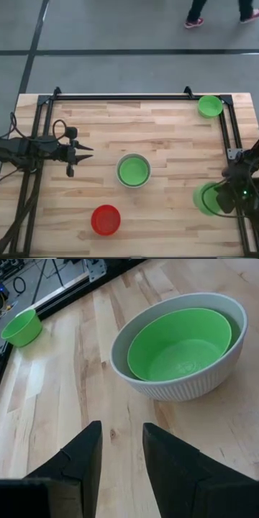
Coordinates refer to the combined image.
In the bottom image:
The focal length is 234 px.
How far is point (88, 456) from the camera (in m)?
0.072
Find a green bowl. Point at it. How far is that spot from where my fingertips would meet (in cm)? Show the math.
Where the fingertips would meet: at (122, 433), depth: about 11.0 cm
Green bowl: at (180, 343), depth: about 32.4 cm
Ahead = object depth - fingertip depth = 32.4 - 11.0 = 21.4 cm
Right of the fingertips: about 10.0 cm
Down from the fingertips: about -8.7 cm
Total distance = sqrt(ahead^2 + right^2 + down^2) = sqrt(21.4^2 + 10.0^2 + (-8.7)^2) = 25.2 cm
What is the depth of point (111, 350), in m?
0.310
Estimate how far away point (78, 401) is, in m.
0.393
